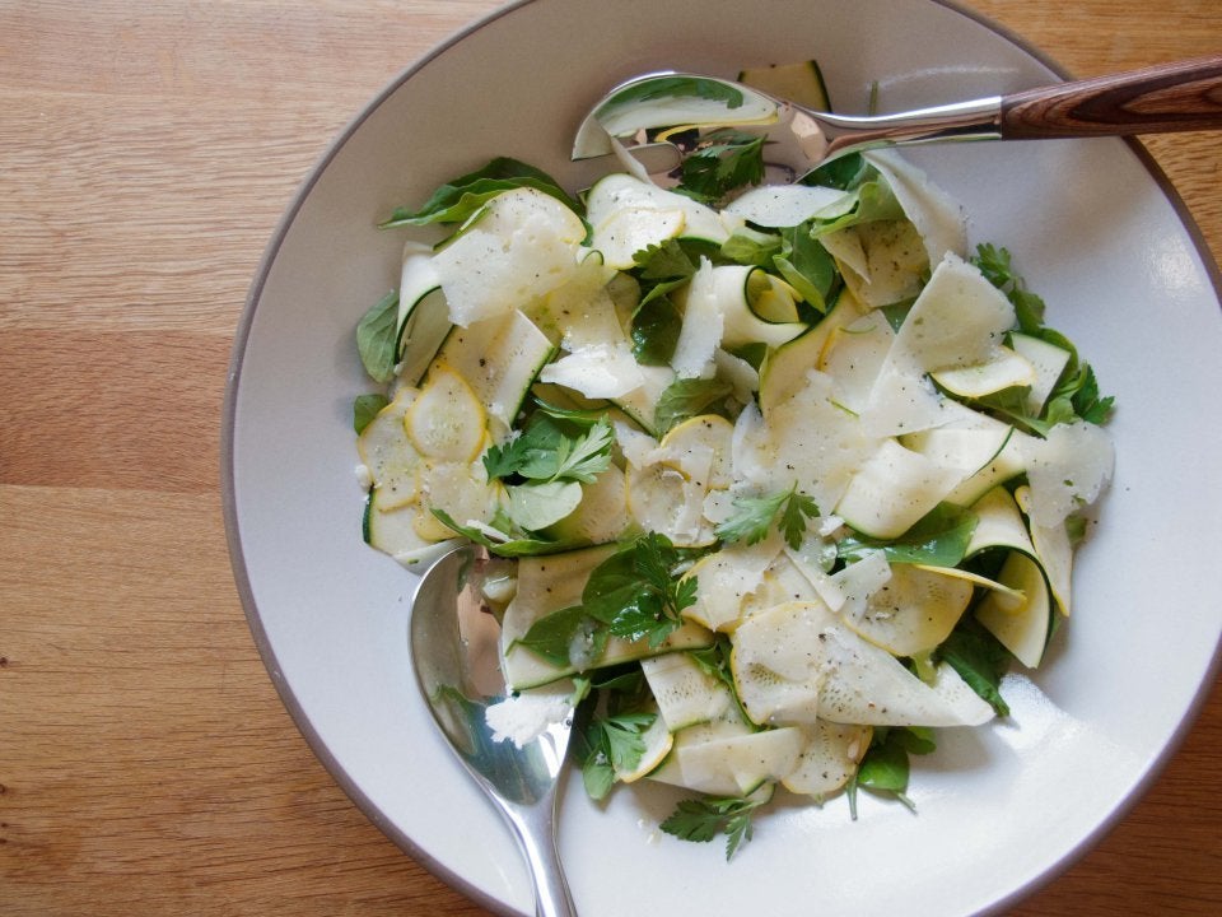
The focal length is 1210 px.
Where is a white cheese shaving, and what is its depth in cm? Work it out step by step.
Position in the image: (527, 716)
Opposite edges: (489, 726), (570, 704)
Span in pixels = √((570 - 489)² + (726 - 704)²) = 84 px
True span ≈ 2.5 cm
Distance = focal length · true span / span in pixels = 1210 · 2.5 / 84 = 36.0 cm
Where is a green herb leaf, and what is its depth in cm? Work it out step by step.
Position in the image: (479, 192)
Opposite edges: (382, 223), (555, 180)
Span in pixels = √((555 - 382)² + (223 - 180)²) = 178 px
True span ≈ 5.5 cm
Distance = focal length · true span / span in pixels = 1210 · 5.5 / 178 = 37.4 cm
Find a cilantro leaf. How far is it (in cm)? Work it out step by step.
Position in the image: (713, 820)
Opposite edges: (662, 822), (750, 819)
Span in pixels = √((750 - 662)² + (822 - 819)²) = 88 px
True span ≈ 2.6 cm
Distance = focal length · true span / span in pixels = 1210 · 2.6 / 88 = 35.8 cm
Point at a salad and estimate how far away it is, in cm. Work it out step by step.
Position in the image: (736, 462)
Opposite edges: (385, 299), (1062, 620)
Span in pixels = √((1062 - 385)² + (620 - 299)²) = 749 px
True span ≈ 22.6 cm
Distance = focal length · true span / span in pixels = 1210 · 22.6 / 749 = 36.5 cm
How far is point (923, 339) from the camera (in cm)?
36.5
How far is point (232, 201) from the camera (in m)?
0.406
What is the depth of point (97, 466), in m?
0.405
